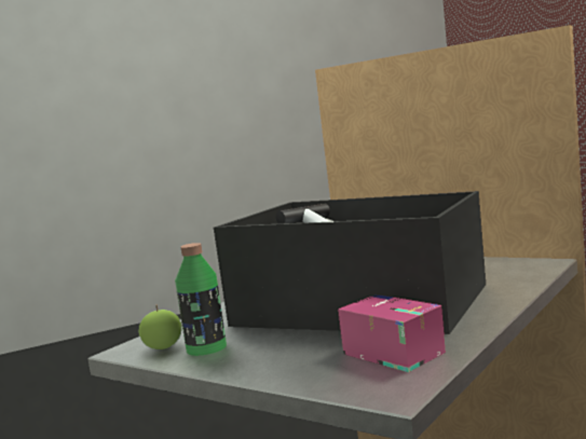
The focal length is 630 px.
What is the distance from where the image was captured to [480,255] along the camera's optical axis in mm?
1080

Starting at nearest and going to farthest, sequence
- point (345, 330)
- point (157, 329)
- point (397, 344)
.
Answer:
point (397, 344) < point (345, 330) < point (157, 329)

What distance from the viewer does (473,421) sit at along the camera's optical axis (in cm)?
141.0

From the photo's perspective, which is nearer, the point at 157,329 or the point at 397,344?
the point at 397,344

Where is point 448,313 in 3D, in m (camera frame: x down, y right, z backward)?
(0.134, 0.221, -0.885)

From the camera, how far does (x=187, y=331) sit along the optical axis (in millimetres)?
951

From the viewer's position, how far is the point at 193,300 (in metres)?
0.936

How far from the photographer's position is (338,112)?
1.480 meters

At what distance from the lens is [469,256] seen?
1011mm

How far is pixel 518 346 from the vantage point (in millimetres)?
1309

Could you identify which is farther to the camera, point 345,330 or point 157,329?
point 157,329

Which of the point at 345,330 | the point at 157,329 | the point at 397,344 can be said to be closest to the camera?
the point at 397,344

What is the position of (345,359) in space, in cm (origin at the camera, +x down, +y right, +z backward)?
(18.9, 7.1, -84.9)

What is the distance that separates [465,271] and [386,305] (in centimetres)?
20.5

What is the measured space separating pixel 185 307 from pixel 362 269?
26.6 cm

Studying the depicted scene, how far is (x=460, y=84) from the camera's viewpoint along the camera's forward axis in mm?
1283

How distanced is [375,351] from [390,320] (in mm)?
57

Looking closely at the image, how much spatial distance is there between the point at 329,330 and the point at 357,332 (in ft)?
0.482

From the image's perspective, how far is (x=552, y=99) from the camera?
117.5cm

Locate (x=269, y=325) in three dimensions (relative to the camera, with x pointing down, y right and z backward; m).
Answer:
(0.171, -0.038, -1.031)

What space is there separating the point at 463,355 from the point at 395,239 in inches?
7.49

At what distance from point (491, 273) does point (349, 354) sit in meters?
0.447
